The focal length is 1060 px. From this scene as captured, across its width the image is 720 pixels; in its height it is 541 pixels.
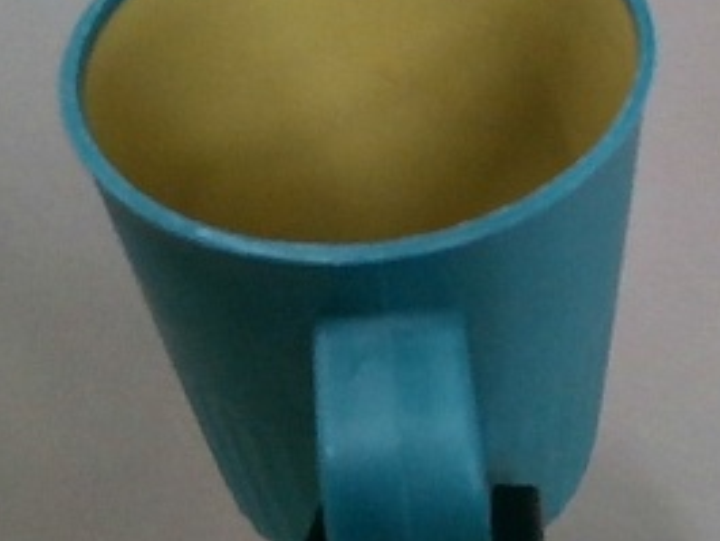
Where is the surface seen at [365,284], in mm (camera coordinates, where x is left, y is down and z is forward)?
(-1, 1, 127)

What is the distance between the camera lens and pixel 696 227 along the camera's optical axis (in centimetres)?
33.2

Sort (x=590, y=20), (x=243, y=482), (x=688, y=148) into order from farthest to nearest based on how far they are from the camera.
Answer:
1. (x=688, y=148)
2. (x=243, y=482)
3. (x=590, y=20)

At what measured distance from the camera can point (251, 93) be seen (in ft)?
0.59

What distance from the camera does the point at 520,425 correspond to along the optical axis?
0.518ft

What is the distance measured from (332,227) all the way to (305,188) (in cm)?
1.2

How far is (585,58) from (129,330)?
0.780 ft

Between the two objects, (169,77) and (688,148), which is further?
(688,148)

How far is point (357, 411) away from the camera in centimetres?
12.2

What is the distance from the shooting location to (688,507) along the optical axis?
0.32 meters

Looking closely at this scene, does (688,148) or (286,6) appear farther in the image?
(688,148)

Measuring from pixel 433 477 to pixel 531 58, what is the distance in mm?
79

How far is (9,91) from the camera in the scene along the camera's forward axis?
0.38 metres

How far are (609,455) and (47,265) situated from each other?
0.648 feet

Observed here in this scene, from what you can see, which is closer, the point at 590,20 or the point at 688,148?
the point at 590,20

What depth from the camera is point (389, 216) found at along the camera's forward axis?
8.03 inches

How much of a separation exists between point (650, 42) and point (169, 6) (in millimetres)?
73

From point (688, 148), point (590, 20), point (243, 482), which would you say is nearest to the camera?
point (590, 20)

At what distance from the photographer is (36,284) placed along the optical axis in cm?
37.2

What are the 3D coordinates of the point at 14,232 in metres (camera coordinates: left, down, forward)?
(0.116, -0.014, 0.376)

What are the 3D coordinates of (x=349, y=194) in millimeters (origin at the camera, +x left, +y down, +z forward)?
(2, -15, 200)

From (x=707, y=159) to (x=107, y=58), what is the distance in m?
0.23

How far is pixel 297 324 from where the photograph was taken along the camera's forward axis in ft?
0.44
